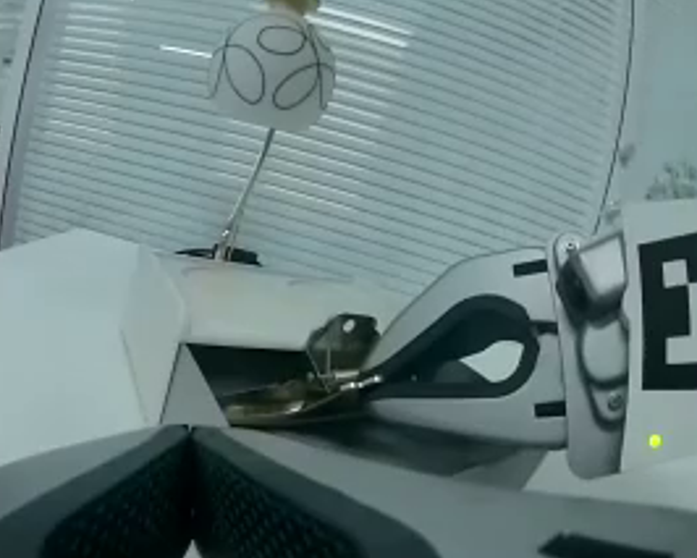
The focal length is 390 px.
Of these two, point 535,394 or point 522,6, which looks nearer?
point 535,394

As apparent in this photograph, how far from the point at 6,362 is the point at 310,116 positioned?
34.1 cm

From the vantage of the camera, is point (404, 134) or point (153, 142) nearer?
point (153, 142)

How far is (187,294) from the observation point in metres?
0.244

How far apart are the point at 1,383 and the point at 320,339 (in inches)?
7.94

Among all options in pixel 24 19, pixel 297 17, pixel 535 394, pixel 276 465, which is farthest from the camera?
pixel 24 19

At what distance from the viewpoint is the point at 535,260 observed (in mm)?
195

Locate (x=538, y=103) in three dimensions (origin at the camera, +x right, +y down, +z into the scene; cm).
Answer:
(34.5, -28.7, 67.6)

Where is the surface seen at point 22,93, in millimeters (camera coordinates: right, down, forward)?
(-545, -329, 480)

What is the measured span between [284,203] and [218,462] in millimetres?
575

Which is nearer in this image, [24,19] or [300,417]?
[300,417]

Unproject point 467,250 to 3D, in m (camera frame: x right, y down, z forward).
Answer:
(0.205, -0.047, 0.716)

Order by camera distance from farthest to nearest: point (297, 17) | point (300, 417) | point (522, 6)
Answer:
point (522, 6)
point (297, 17)
point (300, 417)

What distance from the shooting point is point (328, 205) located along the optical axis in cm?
65.2

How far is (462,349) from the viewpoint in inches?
8.98

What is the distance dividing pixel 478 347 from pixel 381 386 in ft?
0.191

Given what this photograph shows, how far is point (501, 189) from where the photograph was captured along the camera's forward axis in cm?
70.1

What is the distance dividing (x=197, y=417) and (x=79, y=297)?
262 millimetres

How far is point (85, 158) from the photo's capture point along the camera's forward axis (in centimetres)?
55.1

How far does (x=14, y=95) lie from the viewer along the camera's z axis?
1.548 ft

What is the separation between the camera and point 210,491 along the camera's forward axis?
3.67 inches

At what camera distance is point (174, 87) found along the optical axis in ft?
1.814

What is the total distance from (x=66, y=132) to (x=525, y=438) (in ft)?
2.392
